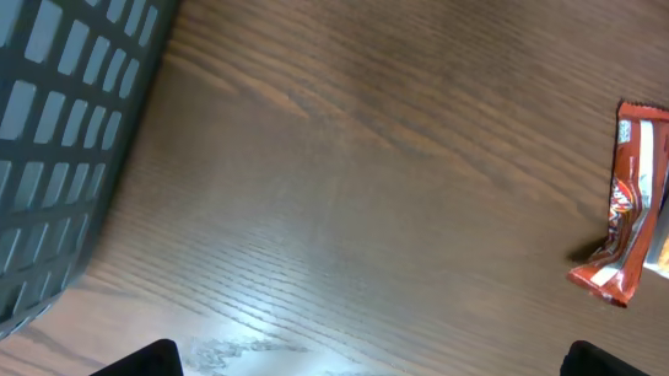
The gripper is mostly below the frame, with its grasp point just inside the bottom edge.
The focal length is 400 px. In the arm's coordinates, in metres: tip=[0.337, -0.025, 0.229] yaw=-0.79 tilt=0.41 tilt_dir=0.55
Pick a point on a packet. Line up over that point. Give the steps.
Packet: pixel (608, 275)
Where the gripper would land: (339, 245)
Gap right in the image ≈ 0.216 m
Gap up in the image ≈ -0.020 m
Image right, in the arm's axes = (cos(yaw), sin(yaw)) = (cos(-0.79), sin(-0.79)) = (0.704, -0.710)
Image up, in the arm's axes = (-sin(yaw), cos(yaw)) = (0.710, 0.704)
Move = gap right × image right + gap up × image up = 0.216 × (0.704, -0.710) + (-0.020) × (0.710, 0.704) = (0.138, -0.167) m
Goal = tip + move = (0.337, -0.025) + (0.138, -0.167) = (0.475, -0.192) m
Distance to move = √(0.138² + (-0.167)²) = 0.217 m
Lined up before moving (within 0.02 m)? 0.217 ≥ 0.02, so no
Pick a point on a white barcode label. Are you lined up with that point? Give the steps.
White barcode label: pixel (625, 124)
Where the gripper would land: (339, 245)
Gap right in the image ≈ 0.243 m
Gap up in the image ≈ 0.106 m
Image right, in the arm's axes = (cos(yaw), sin(yaw)) = (cos(-0.79), sin(-0.79)) = (0.704, -0.710)
Image up, in the arm's axes = (-sin(yaw), cos(yaw)) = (0.710, 0.704)
Move = gap right × image right + gap up × image up = 0.243 × (0.704, -0.710) + 0.106 × (0.710, 0.704) = (0.246, -0.098) m
Goal = tip + move = (0.337, -0.025) + (0.246, -0.098) = (0.583, -0.123) m
Distance to move = √(0.246² + (-0.098)²) = 0.265 m
Lined up (within 0.02 m)? 0.265 ≥ 0.02, so no
